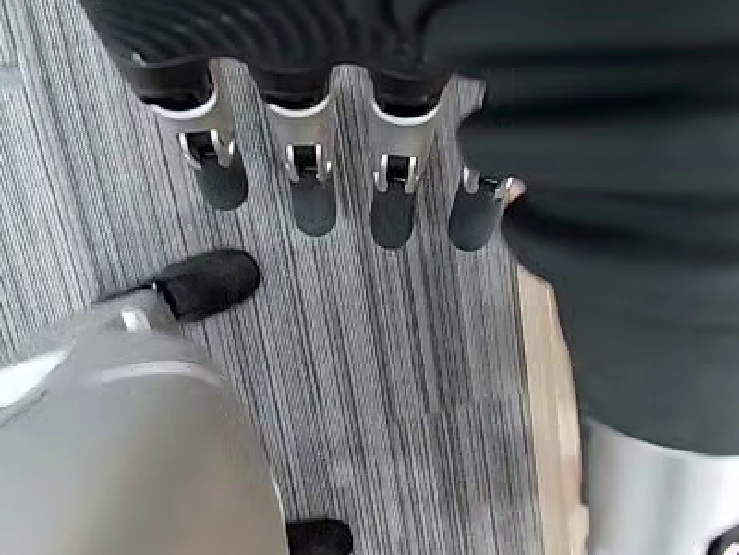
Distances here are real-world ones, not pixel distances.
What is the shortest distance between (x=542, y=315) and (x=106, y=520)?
656mm

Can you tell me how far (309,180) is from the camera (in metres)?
0.171

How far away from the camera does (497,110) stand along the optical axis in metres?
0.069

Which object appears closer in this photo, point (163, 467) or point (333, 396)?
point (163, 467)

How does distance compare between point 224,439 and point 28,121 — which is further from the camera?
point 28,121

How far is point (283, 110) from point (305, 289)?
0.531 m

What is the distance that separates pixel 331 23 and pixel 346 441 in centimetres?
64.4

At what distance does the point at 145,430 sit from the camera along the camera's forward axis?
0.420 feet

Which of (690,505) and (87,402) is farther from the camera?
(87,402)

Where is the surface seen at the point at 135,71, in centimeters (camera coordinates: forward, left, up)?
(10.5, 4.0, 3.5)

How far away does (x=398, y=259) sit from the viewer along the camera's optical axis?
69.5 cm

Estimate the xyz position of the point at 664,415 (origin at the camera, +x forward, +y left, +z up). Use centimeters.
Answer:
(6.5, -3.3, -1.6)

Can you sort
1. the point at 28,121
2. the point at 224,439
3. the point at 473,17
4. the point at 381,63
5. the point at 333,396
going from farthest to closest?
the point at 333,396 → the point at 28,121 → the point at 224,439 → the point at 381,63 → the point at 473,17

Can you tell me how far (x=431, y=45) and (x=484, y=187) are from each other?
0.290 ft

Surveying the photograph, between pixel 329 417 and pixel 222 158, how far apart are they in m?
0.554

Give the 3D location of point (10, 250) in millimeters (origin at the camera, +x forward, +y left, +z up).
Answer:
(577, 358, 25)

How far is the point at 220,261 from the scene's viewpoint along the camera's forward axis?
62.5 centimetres

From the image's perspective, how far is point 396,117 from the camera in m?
0.146

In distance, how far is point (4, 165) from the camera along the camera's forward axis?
577mm

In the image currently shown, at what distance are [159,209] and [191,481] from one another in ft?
1.770

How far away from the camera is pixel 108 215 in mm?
604

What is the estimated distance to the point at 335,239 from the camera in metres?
0.672

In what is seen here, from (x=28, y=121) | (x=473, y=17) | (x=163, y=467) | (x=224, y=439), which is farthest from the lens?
(x=28, y=121)
